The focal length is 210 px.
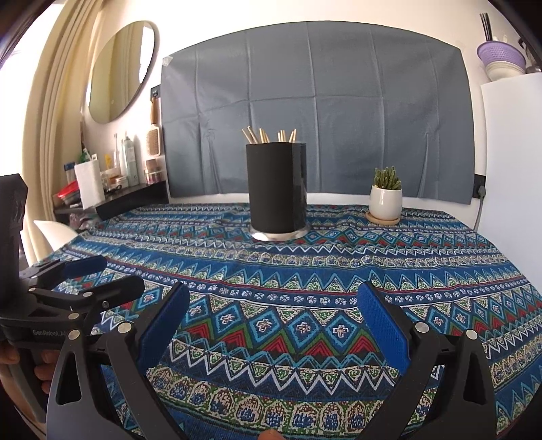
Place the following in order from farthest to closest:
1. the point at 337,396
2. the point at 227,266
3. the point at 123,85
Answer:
the point at 123,85
the point at 227,266
the point at 337,396

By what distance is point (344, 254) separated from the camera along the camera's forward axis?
29.2 cm

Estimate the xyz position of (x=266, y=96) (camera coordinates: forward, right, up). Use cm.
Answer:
(56.3, -1.2, 40.1)

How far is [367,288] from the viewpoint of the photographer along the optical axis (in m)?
0.097

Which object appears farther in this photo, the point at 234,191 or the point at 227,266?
the point at 234,191

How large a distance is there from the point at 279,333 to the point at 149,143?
0.841 meters

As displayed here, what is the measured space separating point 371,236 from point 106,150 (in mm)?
1163

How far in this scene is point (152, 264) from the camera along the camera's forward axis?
0.943 feet

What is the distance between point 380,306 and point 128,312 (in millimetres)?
245

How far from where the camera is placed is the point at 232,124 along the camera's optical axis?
0.620m

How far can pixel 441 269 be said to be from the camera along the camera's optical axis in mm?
223

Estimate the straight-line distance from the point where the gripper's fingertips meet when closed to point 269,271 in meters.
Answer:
0.142

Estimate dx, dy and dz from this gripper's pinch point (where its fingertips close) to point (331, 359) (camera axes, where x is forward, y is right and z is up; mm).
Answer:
(9, 48, -71)

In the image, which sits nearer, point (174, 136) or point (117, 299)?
point (117, 299)

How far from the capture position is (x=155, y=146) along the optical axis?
696 mm

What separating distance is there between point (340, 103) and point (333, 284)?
0.538m

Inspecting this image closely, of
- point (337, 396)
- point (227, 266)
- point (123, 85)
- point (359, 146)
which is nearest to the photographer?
point (337, 396)

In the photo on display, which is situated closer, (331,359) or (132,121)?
(331,359)

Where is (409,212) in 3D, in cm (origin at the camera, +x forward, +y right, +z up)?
(45.6, 36.2, 3.4)

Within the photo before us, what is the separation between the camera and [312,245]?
12.96 inches

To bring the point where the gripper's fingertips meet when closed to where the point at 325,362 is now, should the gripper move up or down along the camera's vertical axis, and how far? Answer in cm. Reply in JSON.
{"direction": "down", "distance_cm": 7.3}

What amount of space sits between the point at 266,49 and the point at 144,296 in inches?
28.91

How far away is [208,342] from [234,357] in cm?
3.1

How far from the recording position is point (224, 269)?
0.273 metres

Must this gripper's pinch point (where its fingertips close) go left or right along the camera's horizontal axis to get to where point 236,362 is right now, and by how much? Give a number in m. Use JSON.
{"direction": "left", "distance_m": 0.028}

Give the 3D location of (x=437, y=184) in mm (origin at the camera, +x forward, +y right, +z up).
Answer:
(518, 553, 135)

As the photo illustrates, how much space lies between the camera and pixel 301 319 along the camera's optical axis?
18.4 cm
